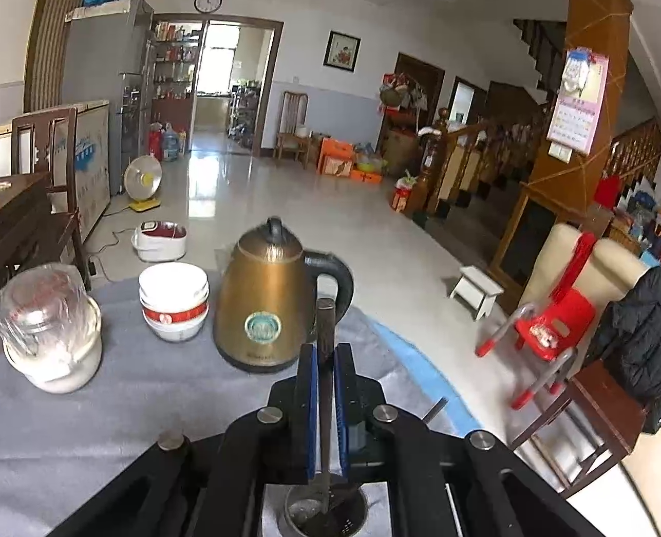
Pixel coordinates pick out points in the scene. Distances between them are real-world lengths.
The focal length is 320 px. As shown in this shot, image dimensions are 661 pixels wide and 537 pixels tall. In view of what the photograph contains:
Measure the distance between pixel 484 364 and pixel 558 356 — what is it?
43.8 centimetres

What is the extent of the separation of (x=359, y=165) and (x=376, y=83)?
148.6 centimetres

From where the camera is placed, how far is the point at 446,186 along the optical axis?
3070 mm

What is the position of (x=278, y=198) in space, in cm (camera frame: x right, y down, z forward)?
(-50.1, -68.4, 298.0)

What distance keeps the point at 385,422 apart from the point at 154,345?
0.513 meters

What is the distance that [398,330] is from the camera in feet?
5.327

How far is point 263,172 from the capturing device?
142.48 inches

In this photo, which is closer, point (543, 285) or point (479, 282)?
point (543, 285)

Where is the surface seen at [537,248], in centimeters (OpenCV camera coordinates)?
(146.3, -14.4, 187.4)

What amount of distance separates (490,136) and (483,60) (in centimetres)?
282.2

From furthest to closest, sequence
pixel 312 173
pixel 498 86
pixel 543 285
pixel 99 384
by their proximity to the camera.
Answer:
pixel 498 86 → pixel 312 173 → pixel 543 285 → pixel 99 384

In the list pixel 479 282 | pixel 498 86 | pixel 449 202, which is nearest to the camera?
pixel 479 282

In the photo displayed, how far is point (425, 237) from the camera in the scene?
288.5 cm

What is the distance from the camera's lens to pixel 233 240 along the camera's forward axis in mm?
2108

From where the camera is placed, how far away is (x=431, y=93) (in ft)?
15.226

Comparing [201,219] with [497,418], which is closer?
[497,418]

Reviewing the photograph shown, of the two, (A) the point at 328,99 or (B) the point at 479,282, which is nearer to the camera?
(B) the point at 479,282

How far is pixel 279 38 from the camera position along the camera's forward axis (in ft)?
11.454

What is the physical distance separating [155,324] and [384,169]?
15.421 ft

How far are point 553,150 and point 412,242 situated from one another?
4.801 feet

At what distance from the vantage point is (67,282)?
0.330 metres

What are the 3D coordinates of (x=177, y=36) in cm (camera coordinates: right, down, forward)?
(-204.6, -318.1, 303.5)

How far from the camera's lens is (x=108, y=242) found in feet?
5.599
